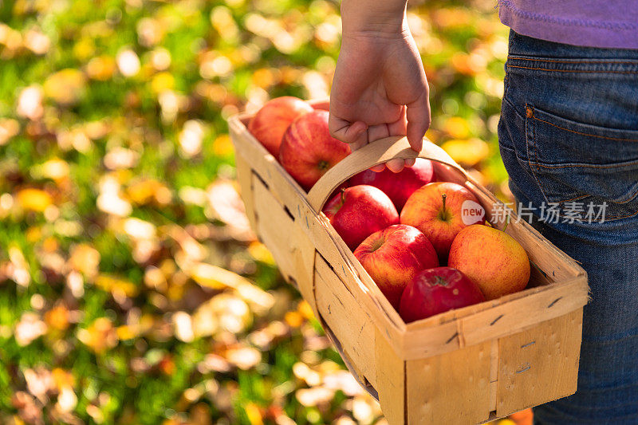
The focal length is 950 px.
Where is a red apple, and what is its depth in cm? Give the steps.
Location: (395, 258)
Edge pixels: (370, 275), (427, 238)
Span in the image = sqrt((427 - 370)^2 + (275 - 238)^2) = 68 px
Actual span: about 6.8 cm
Depth = focal length * actual span / span in the image = 950 * 6.8 / 68 = 95.0 cm
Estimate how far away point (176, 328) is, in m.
1.329
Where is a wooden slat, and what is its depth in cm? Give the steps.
Location: (492, 319)
Edge pixels: (399, 351), (586, 290)
Span in the image = sqrt((586 - 399)^2 + (351 - 290)^2) = 197 px
Actual span: about 17.6 cm
Depth = focal length * actual span / span in the image = 950 * 17.6 / 197 = 84.9 cm
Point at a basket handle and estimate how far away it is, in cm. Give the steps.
Location: (373, 159)
Edge pixels: (308, 193), (439, 147)
Span in the image = sqrt((439 - 308)^2 + (193 - 147)^2) = 139 px
Actual span: about 14.7 cm
Depth = focal length * actual span / span in the image = 950 * 14.7 / 139 = 100.5 cm
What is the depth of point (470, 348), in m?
0.859
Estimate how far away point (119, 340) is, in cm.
133.2
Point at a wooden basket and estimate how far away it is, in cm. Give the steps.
Location: (439, 344)
Edge pixels: (238, 179), (573, 392)
Span in the image = sqrt((573 - 238)^2 + (392 - 179)^2) = 397 px
Actual span: about 37.5 cm
Depth = focal length * actual span / span in the image = 950 * 37.5 / 397 = 89.7 cm
